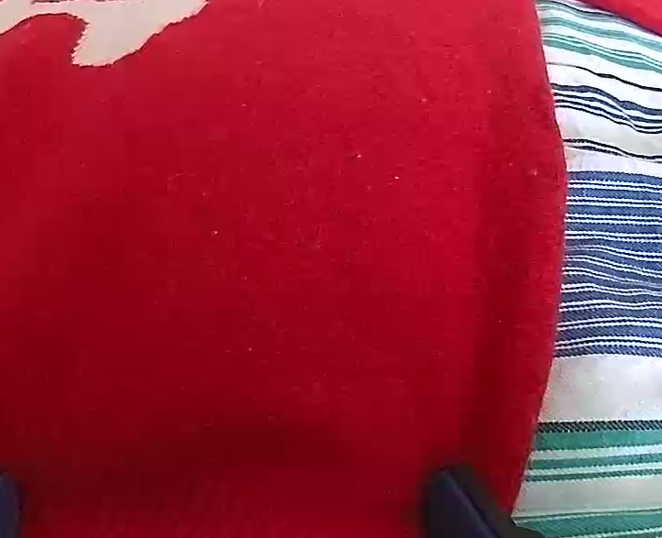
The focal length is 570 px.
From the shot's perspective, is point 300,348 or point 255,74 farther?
point 255,74

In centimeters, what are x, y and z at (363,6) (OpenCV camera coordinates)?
(1.5, -9.2, 18.4)

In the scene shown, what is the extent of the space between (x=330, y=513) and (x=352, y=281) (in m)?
0.044

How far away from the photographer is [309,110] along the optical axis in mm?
140

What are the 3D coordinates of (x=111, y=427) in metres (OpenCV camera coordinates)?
(-0.039, 0.028, 0.093)

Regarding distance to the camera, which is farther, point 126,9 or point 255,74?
point 126,9

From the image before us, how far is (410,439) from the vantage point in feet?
0.319

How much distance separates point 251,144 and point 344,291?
4.5cm

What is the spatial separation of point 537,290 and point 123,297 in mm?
84

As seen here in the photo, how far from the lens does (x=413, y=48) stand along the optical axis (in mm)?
165

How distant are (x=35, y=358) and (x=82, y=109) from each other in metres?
0.074

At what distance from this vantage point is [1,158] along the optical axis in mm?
128

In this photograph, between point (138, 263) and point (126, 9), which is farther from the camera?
point (126, 9)

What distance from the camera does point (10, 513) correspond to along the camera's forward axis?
83mm

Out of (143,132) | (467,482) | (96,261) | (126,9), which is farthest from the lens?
(126,9)

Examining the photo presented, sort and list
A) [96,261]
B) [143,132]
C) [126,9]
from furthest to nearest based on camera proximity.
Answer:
[126,9] → [143,132] → [96,261]

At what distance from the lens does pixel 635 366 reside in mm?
102

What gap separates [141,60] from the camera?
0.156m

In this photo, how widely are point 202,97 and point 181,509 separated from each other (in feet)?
0.337

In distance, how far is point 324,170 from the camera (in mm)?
127

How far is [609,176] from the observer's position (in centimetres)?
13.8

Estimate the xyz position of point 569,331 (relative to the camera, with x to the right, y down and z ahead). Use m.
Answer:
(0.049, 0.011, 0.108)

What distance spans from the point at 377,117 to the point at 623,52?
0.122 metres
